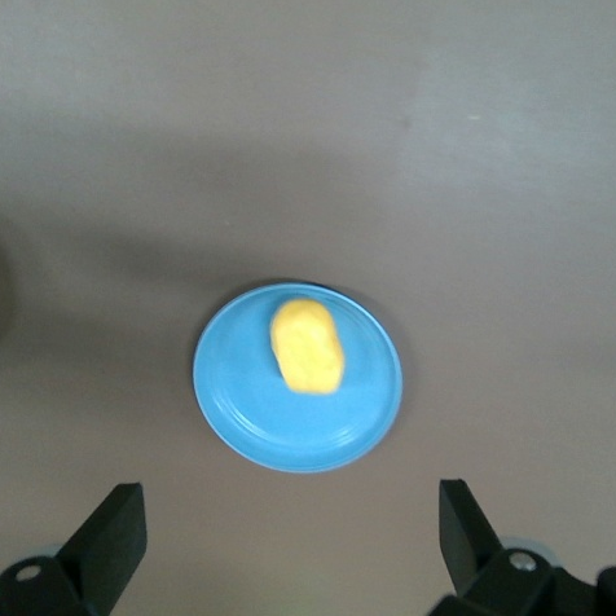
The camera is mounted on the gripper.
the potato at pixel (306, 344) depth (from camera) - 429 millimetres
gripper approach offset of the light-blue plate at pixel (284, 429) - 339 millimetres
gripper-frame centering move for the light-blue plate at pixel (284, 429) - left: 28 millimetres, down: 104 millimetres
